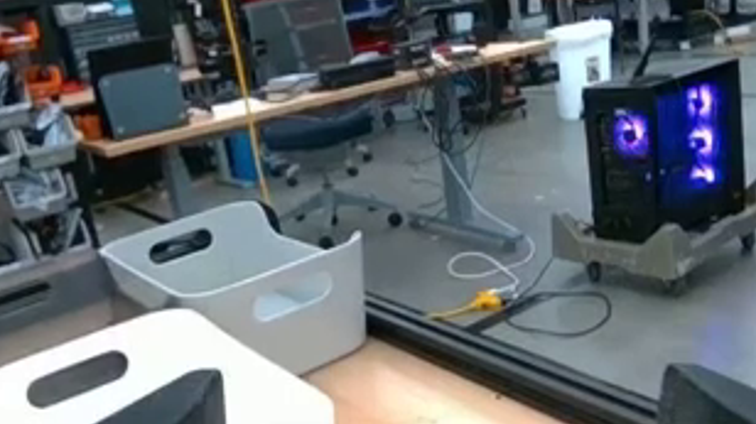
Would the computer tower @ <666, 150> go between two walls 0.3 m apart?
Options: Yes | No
No
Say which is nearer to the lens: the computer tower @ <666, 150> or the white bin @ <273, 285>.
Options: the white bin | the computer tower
the white bin
